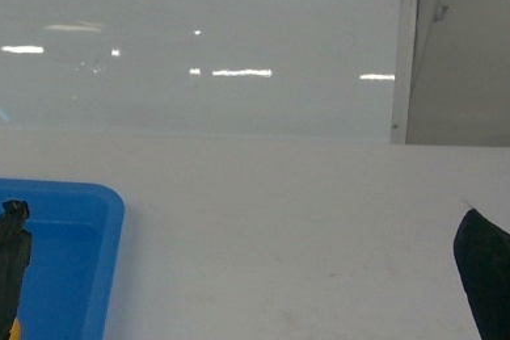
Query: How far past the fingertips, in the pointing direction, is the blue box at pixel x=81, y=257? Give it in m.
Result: 0.241m
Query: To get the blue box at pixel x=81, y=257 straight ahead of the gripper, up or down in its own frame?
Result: down
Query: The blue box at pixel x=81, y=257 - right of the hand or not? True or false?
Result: false
